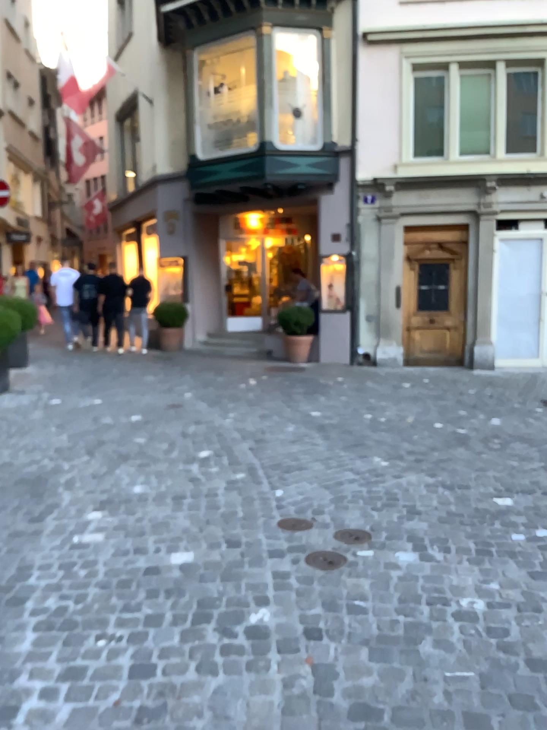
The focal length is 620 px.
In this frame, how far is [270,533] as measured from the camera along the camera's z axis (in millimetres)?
3258

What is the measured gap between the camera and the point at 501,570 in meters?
2.76

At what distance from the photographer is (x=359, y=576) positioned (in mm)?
2750

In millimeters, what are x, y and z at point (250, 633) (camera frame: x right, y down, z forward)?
(-81, 1033, 2311)

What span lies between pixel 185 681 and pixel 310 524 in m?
1.43

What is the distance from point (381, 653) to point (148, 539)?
1456 mm

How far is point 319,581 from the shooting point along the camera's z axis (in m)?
2.71

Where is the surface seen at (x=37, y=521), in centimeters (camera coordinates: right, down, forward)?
(-132, 92, 346)

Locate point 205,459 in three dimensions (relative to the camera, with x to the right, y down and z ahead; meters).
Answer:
(-0.51, 0.78, 4.71)

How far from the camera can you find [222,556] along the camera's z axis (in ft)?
9.78

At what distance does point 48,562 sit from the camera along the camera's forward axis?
295 cm

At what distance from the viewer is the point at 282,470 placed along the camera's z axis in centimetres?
441

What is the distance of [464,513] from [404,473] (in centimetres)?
80

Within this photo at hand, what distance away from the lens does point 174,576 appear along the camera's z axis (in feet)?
9.10

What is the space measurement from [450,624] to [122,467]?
2807mm

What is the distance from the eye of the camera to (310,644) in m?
2.23
